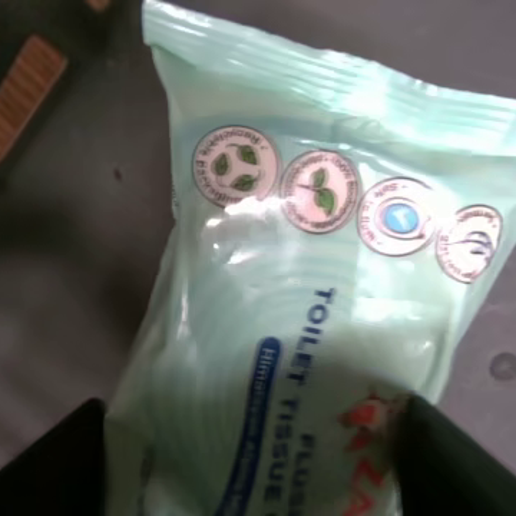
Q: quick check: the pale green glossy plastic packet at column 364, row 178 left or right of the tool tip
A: Should be right.
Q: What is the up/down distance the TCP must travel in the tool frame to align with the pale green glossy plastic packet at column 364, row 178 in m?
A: About 0.050 metres up.
